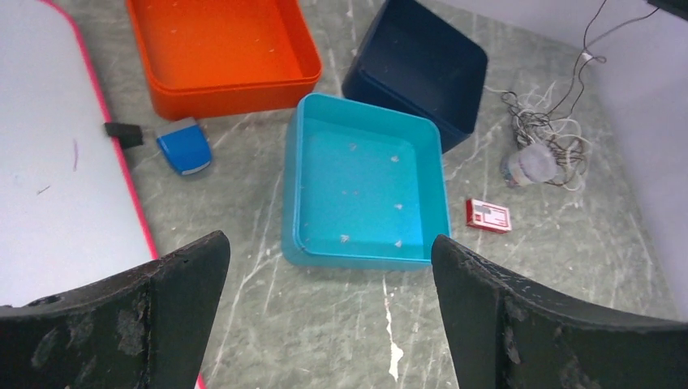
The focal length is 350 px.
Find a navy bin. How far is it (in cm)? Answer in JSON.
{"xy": [419, 66], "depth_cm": 55.6}
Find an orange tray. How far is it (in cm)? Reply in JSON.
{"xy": [230, 58], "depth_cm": 42.6}
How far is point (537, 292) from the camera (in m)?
0.085
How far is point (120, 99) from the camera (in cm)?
36.1
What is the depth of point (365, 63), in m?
0.511
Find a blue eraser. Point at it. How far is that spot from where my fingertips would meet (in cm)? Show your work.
Where the fingertips would meet: at (328, 237), depth ~ 14.9 cm
Blue eraser: at (182, 142), depth ~ 35.1 cm
Forward = object depth - fingertip depth = 35.1 - 14.9 = 20.2 cm
Right of the fingertips ~ -15.5 cm
Down from the fingertips ~ -7.2 cm
Distance = sqrt(forward**2 + right**2 + down**2) = sqrt(20.2**2 + (-15.5)**2 + (-7.2)**2) = 26.5 cm
